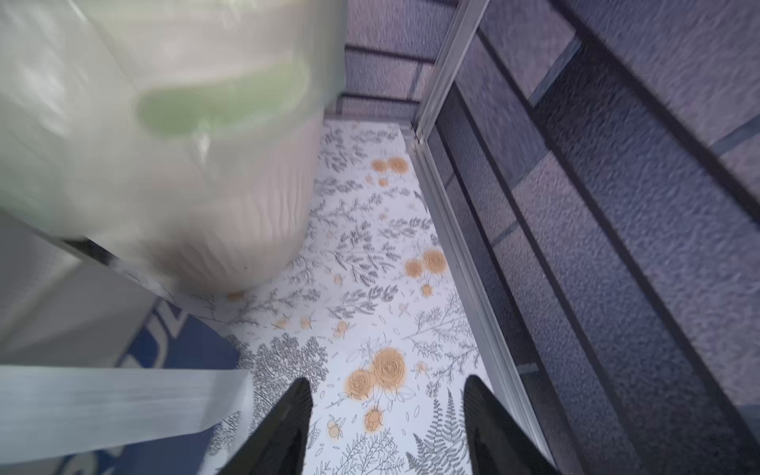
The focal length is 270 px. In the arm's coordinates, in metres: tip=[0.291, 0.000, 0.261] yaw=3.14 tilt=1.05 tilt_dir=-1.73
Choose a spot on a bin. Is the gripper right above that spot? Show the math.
Bin: pixel (230, 230)
Where the gripper would land: (328, 410)
Gap right in the picture ≈ -0.106 m
Gap up in the picture ≈ 0.114 m
Picture right, in the arm's axes = (cos(yaw), sin(yaw)) = (cos(3.14), sin(3.14)) = (-1.000, 0.002)
Picture up, in the arm's axes = (-sin(yaw), cos(yaw)) = (-0.002, -1.000)
Move = gap right × picture right + gap up × picture up = -0.106 × (-1.000, 0.002) + 0.114 × (-0.002, -1.000) = (0.106, -0.114) m
Target = tip + move = (0.291, 0.000) + (0.106, -0.114) = (0.397, -0.114) m
Length of the move = √(0.106² + (-0.114)²) = 0.156 m
Lined up (within 0.02 m)? 0.156 ≥ 0.02, so no
